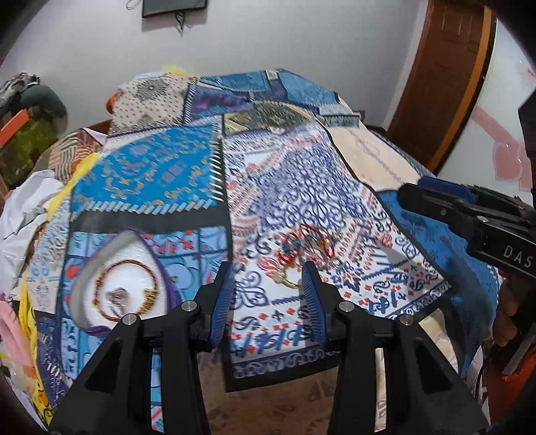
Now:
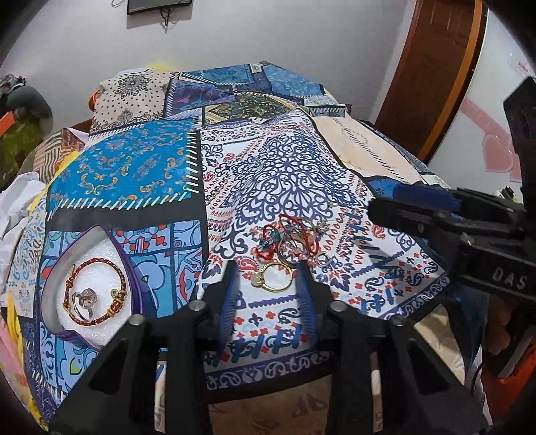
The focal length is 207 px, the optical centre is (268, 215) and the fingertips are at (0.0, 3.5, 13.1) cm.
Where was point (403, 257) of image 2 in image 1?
[408, 264]
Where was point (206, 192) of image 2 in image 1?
[230, 200]
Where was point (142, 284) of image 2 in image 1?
[171, 284]
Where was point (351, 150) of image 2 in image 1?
[364, 163]
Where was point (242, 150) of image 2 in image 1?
[263, 161]
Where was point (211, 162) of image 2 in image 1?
[233, 171]
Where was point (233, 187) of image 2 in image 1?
[256, 197]
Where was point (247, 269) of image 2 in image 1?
[270, 268]
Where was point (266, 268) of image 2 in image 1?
[287, 269]
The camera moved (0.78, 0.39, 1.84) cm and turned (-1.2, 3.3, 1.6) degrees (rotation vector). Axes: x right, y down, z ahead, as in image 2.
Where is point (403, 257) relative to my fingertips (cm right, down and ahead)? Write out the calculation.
Same point in image 1: (408, 264)
Lens distortion: too large to triangulate
Depth by eye ≈ 12.5 cm
Right of the camera ≈ 9.9 cm
Down from the camera ≈ 3.0 cm
From the fingertips = (right, down, depth) - fingertips = (9.9, 3.0, 12.5) - (0.0, 3.5, 13.1) = (9.9, -0.5, -0.6) cm
Between the fingers? no
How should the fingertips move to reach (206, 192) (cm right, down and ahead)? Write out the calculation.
Same point in image 1: (230, 200)
Lens distortion: too large to triangulate
Depth by eye ≈ 20.9 cm
Right of the camera ≈ -6.5 cm
Down from the camera ≈ -2.4 cm
From the fingertips = (right, down, depth) - fingertips = (-6.5, -2.4, 20.9) - (0.0, 3.5, 13.1) = (-6.5, -5.9, 7.8) cm
Between the fingers? no
